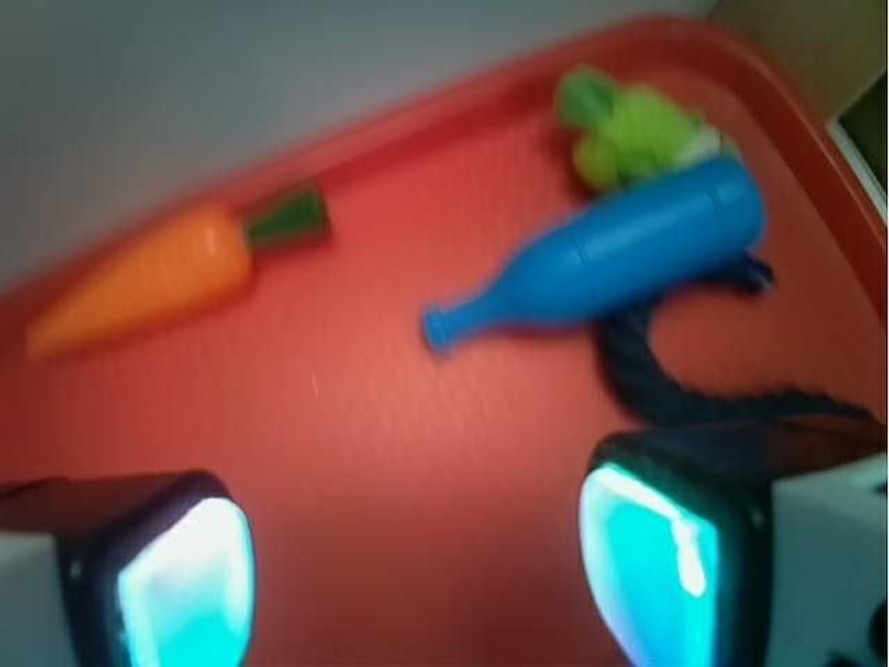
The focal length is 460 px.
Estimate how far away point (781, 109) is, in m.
0.18
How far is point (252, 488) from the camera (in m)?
0.16
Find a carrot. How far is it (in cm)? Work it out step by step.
Pixel: (189, 263)
Endpoints: (152, 229), (191, 312)
Apparent size = √((191 − 152)² + (312 − 229)²) = 92 px
Actual size ≈ 3.2 cm
Depth = focal length × actual size ÷ apparent size = 460 × 3.2 ÷ 92 = 16.0 cm
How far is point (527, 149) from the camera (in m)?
0.19
